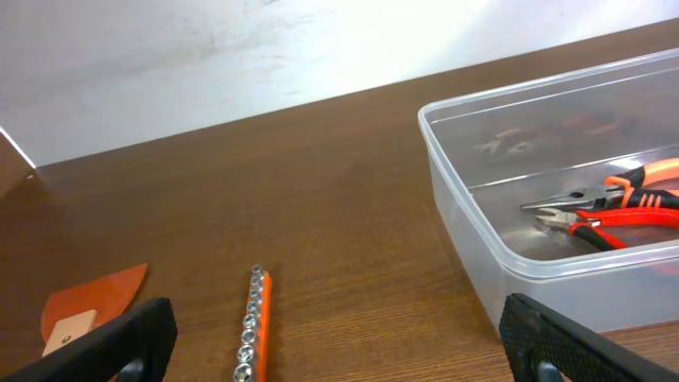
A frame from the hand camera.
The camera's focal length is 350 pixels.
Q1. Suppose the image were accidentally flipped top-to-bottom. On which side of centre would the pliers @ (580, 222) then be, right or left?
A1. right

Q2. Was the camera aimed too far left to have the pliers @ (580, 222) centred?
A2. yes

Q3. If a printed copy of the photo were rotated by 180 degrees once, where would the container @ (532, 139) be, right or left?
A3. left

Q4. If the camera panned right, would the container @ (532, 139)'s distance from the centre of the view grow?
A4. no

